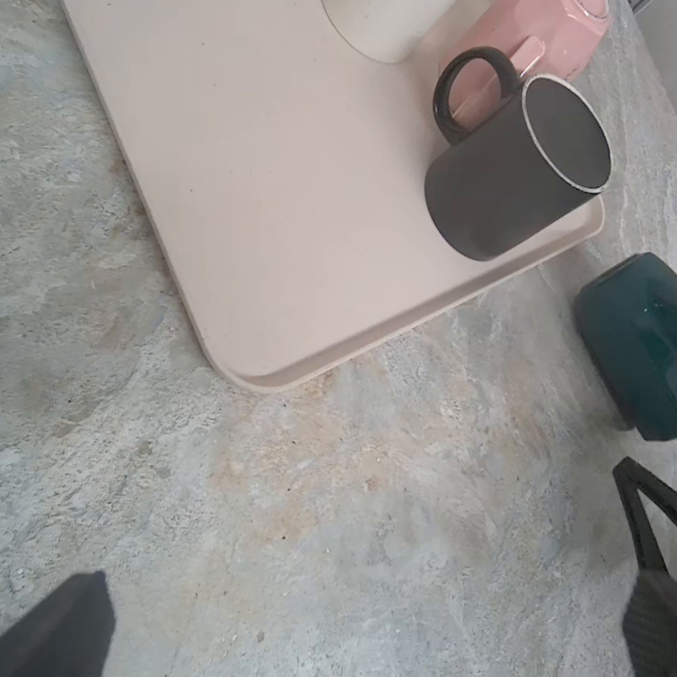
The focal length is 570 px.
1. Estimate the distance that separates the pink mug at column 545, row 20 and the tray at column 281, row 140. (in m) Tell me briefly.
Close to 0.193 m.
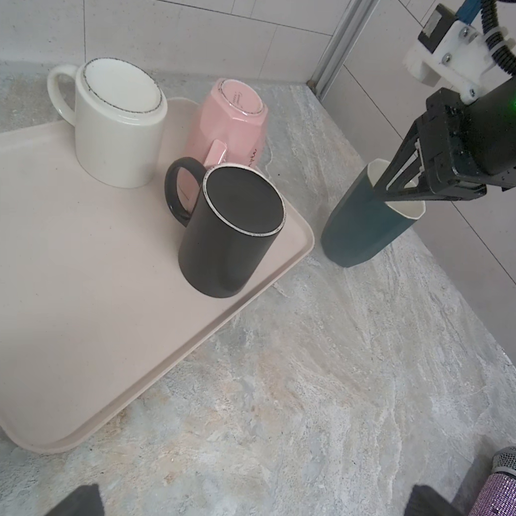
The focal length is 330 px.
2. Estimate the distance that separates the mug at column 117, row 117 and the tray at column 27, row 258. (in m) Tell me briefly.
Close to 0.140 m.
